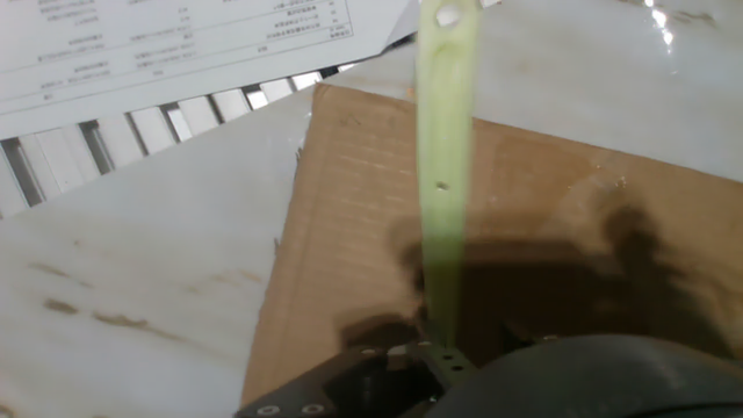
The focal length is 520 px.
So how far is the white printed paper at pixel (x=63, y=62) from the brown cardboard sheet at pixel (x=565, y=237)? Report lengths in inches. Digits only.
11.8
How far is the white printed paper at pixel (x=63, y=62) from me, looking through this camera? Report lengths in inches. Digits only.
11.7
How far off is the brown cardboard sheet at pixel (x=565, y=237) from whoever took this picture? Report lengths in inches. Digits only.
11.5
